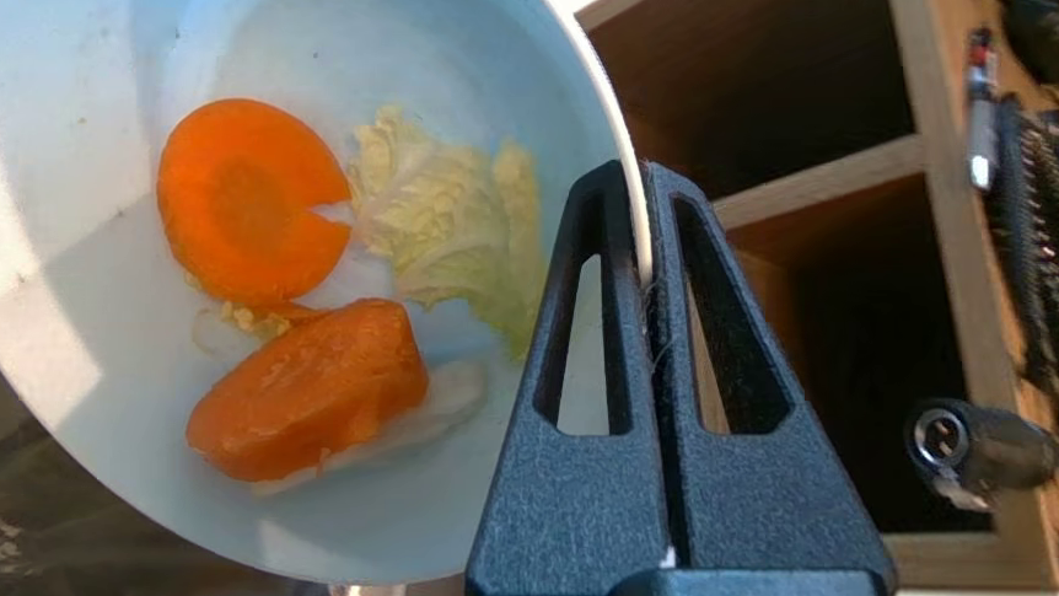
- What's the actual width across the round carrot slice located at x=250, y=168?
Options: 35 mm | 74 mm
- 35 mm
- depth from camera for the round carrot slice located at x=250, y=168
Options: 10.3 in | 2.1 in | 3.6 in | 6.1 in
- 6.1 in
